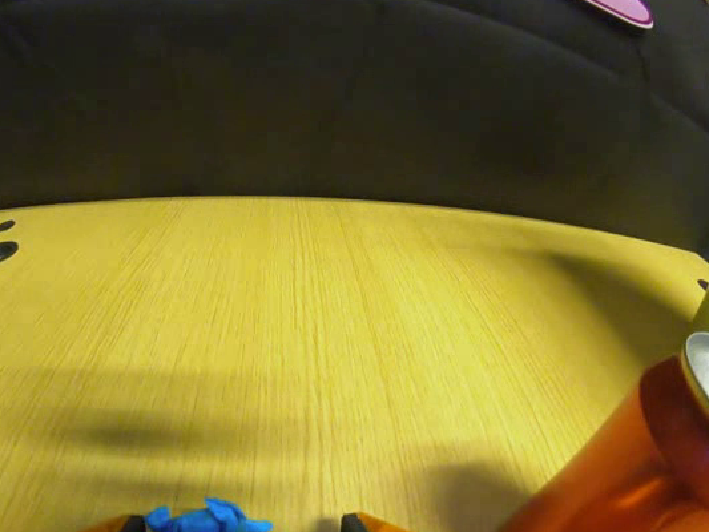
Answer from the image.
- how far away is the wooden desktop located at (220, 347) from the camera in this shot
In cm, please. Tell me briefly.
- Looks like 21.7 cm.
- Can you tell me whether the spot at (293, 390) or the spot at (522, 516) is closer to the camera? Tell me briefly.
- The spot at (522, 516), it seems.
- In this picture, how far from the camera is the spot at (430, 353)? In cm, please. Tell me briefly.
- Roughly 24.2 cm from the viewpoint.
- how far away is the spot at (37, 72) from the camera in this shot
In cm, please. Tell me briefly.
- Roughly 27.0 cm from the viewpoint.
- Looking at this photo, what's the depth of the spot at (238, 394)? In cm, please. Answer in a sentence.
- Its depth is about 18.8 cm.
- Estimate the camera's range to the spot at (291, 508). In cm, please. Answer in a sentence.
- It's roughly 13.5 cm from the lens.
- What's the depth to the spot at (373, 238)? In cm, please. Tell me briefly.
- Maybe 37.9 cm.
